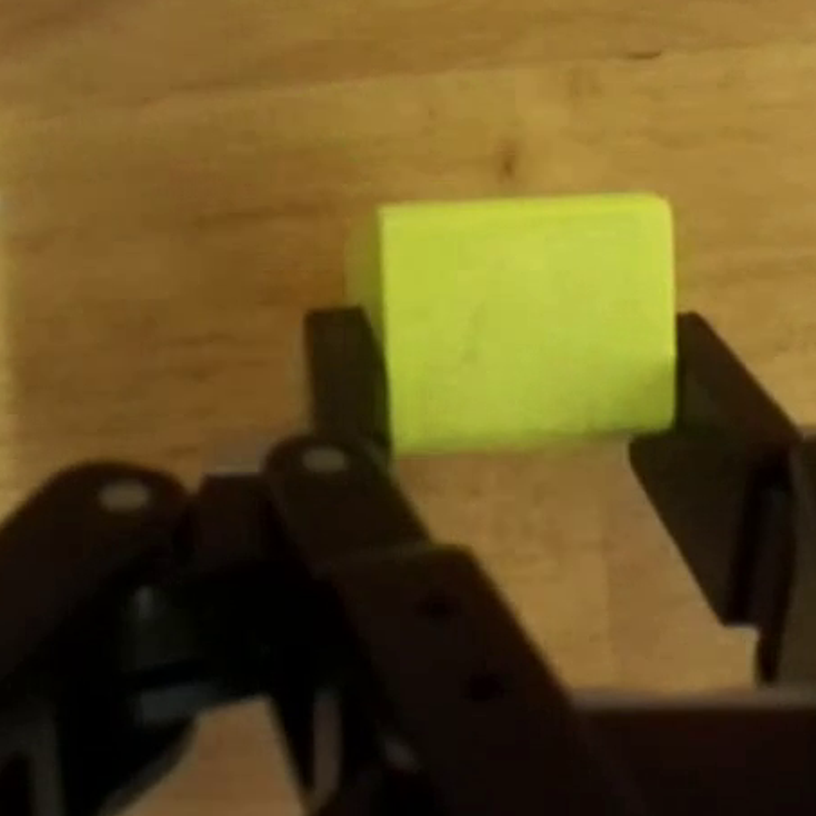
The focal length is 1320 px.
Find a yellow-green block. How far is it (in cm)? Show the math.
Location: (512, 290)
Edges: (375, 330), (674, 317)
Size in the image = √((674 - 375)² + (330 - 317)²) = 299 px
Real size ≈ 3.5 cm
Distance = focal length × real size / size in the image = 1320 × 3.5 / 299 = 15.5 cm
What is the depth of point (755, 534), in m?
0.14
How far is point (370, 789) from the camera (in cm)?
8.7
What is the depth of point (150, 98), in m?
0.18
